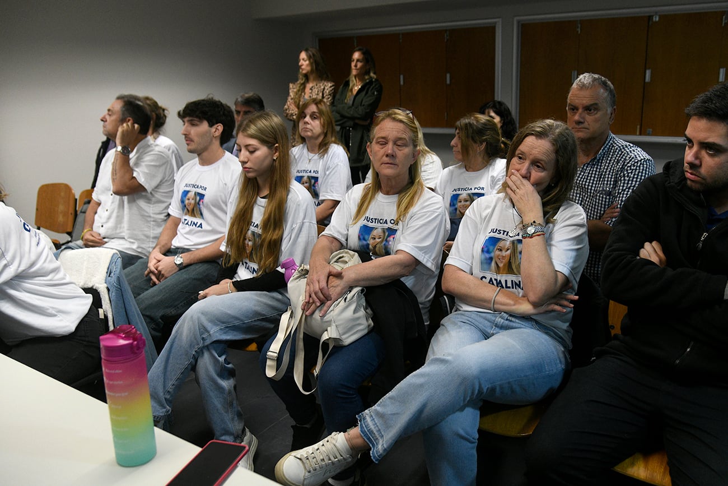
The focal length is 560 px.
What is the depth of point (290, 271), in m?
2.223
